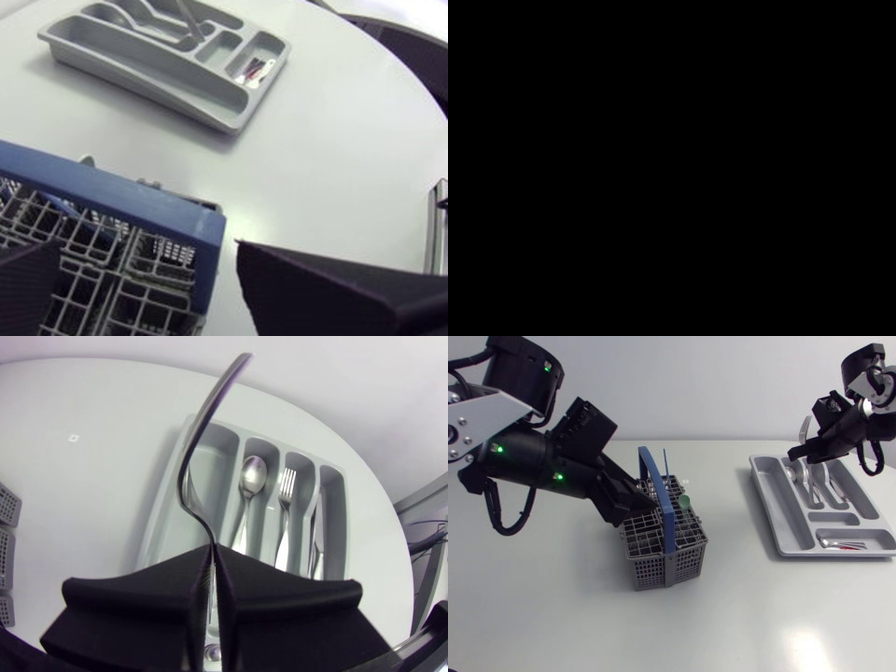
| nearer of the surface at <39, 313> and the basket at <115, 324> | surface at <39, 313> |
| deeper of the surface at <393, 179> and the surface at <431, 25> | surface at <431, 25> |
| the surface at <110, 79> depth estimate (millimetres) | 494 |
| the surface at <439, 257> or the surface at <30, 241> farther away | surface at <439, 257> |
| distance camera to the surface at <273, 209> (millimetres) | 416 |
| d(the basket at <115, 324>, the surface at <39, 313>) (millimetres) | 124 |
